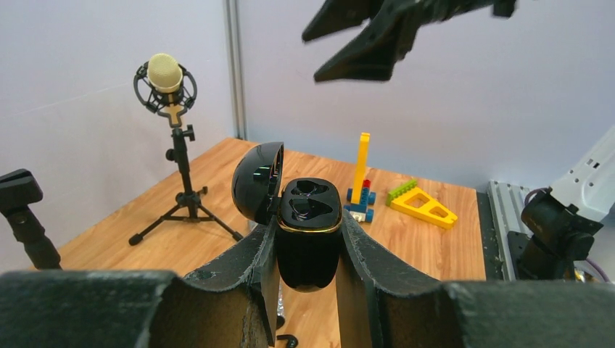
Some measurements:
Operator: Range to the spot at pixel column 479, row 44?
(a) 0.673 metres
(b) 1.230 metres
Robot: (a)
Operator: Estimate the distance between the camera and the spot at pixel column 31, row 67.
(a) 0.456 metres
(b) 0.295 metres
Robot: (a)
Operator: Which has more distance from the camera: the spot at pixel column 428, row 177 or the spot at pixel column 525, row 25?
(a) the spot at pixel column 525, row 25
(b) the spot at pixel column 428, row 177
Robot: (b)
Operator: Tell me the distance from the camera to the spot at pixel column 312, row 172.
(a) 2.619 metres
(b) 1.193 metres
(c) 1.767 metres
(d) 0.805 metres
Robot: (d)
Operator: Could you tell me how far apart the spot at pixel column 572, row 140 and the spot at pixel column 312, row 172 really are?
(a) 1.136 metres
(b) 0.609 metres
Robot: (b)
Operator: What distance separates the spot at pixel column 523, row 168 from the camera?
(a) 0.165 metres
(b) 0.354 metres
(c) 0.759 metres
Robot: (c)
